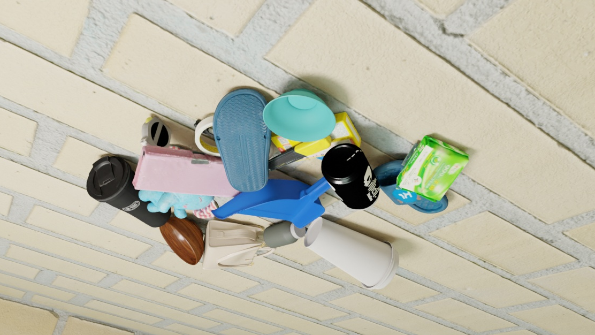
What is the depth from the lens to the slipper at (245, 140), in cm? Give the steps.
Edge pixels: (237, 88), (249, 192)
Physical span parallel to the image plane ~ 18.9 cm
Span in pixels = sqrt((249 - 237)**2 + (192 - 88)**2) = 105 px
Focal length ~ 490 px
Distance from the camera = focal length * physical span / span in pixels = 490 * 18.9 / 105 = 88.2 cm
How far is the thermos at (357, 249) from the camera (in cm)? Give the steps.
Edge pixels: (311, 222), (393, 278)
Physical span parallel to the image plane ~ 24.6 cm
Span in pixels = sqrt((393 - 311)**2 + (278 - 222)**2) = 99 px
Distance from the camera = focal length * physical span / span in pixels = 490 * 24.6 / 99 = 121.8 cm
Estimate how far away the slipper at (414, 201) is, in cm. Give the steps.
Edge pixels: (380, 164), (437, 213)
Physical span parallel to the image plane ~ 15.1 cm
Span in pixels = sqrt((437 - 380)**2 + (213 - 164)**2) = 75 px
Distance from the camera = focal length * physical span / span in pixels = 490 * 15.1 / 75 = 98.7 cm
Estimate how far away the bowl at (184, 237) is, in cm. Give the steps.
Edge pixels: (167, 220), (201, 257)
Physical span parallel to the image plane ~ 13.5 cm
Span in pixels = sqrt((201 - 167)**2 + (257 - 220)**2) = 50 px
Distance from the camera = focal length * physical span / span in pixels = 490 * 13.5 / 50 = 132.3 cm
